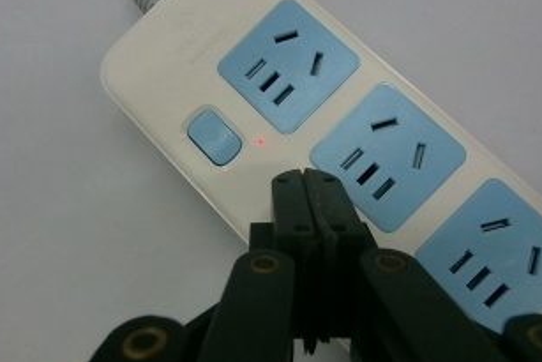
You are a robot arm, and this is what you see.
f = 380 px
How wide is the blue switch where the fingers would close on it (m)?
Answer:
about 0.011 m
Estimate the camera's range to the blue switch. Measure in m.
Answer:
about 0.122 m
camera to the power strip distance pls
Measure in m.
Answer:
about 0.122 m
